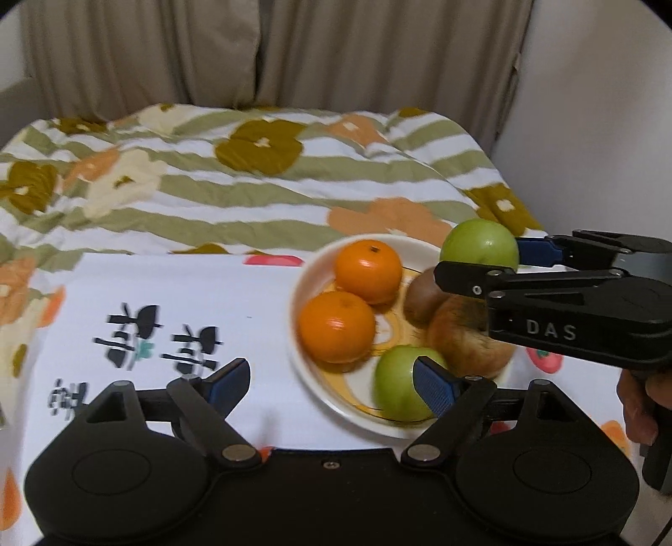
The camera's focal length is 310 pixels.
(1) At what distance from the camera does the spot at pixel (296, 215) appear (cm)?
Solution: Roughly 63.0 cm
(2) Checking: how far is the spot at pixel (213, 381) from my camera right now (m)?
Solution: Roughly 0.113 m
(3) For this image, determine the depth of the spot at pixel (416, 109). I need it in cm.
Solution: Roughly 94.6 cm
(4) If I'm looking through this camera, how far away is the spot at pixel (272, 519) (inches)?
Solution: Roughly 1.7 in
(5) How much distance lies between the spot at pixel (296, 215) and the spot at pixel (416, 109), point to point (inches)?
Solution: Roughly 27.2 in
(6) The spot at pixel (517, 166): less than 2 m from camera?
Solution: Yes
